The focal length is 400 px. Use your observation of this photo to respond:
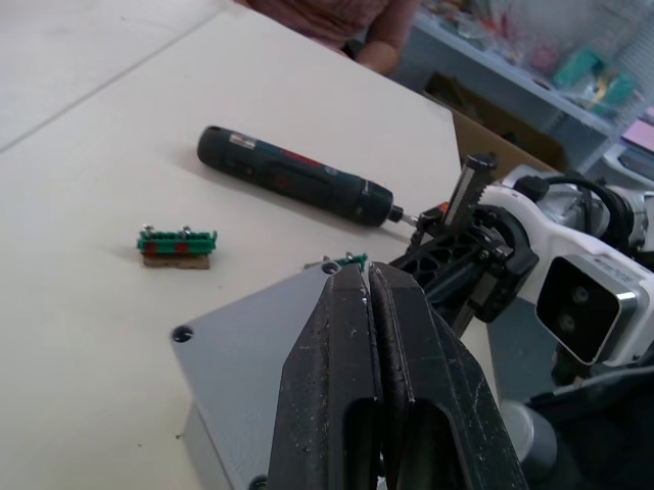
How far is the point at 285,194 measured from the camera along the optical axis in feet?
1.121

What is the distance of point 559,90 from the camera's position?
134.8 centimetres

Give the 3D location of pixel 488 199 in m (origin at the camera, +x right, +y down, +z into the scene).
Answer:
(0.085, -0.023, 0.213)

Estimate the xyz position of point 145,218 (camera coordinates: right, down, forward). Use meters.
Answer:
(-0.123, -0.017, 0.270)

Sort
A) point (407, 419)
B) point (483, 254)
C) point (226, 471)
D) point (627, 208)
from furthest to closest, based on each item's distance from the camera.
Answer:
point (627, 208)
point (483, 254)
point (226, 471)
point (407, 419)

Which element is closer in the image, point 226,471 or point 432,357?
point 432,357

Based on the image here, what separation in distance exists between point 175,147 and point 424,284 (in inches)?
9.86

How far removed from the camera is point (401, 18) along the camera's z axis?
3.252ft

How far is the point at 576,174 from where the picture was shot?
0.266m

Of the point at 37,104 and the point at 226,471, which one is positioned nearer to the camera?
the point at 226,471

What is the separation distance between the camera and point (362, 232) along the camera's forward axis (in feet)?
1.178

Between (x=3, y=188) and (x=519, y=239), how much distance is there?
11.67 inches

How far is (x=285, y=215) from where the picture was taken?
33.2 cm

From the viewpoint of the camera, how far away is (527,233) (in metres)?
0.201

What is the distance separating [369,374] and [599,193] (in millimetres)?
269

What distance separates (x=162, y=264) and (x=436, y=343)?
0.729ft

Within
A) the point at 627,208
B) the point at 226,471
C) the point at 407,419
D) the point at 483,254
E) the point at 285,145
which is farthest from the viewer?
the point at 285,145

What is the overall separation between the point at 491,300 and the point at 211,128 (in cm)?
24.7

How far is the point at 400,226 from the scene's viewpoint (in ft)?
1.277

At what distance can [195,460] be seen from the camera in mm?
188

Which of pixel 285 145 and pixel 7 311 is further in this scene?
pixel 285 145

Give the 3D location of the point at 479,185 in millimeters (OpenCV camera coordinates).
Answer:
(71, -28, 189)

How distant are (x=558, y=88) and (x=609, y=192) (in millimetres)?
1343
